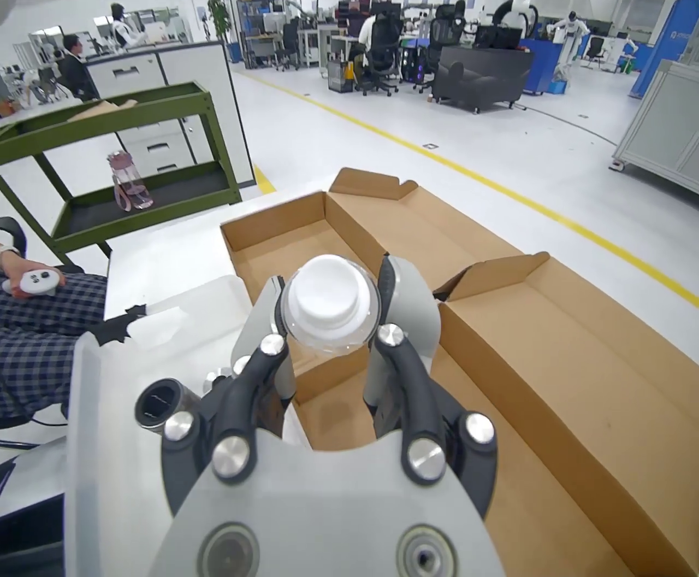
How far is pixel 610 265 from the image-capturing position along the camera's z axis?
127.5 cm

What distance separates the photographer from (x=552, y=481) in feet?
0.811

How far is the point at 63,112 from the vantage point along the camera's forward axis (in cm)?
83.1

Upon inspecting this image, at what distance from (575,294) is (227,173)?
107.9cm

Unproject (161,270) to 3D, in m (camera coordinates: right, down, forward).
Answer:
(-0.348, -0.015, 0.499)

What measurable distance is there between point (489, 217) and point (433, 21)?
12.866ft

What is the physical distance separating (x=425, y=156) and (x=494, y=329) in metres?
2.337

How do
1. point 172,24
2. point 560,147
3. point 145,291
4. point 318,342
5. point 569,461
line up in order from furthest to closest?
1. point 172,24
2. point 560,147
3. point 145,291
4. point 569,461
5. point 318,342

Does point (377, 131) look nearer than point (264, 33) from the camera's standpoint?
Yes

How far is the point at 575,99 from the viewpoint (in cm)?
397.7

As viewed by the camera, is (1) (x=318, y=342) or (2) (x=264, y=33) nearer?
(1) (x=318, y=342)

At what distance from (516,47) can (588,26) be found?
151.53 inches

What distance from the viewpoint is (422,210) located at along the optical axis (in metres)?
0.595

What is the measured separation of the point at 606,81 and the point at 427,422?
862.4 cm

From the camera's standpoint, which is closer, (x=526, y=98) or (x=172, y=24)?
(x=526, y=98)

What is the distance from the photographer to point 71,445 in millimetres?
208

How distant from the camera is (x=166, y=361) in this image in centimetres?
36.5

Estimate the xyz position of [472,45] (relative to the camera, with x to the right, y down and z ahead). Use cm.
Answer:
(169.9, -301.1, 313.5)

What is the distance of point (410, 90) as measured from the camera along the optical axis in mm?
4230

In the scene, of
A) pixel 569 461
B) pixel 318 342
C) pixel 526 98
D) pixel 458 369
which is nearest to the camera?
pixel 318 342

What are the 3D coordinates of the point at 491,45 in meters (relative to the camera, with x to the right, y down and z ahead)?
(1.850, -2.856, 2.957)

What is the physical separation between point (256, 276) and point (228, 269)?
2.61 inches

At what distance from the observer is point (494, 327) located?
1.018ft
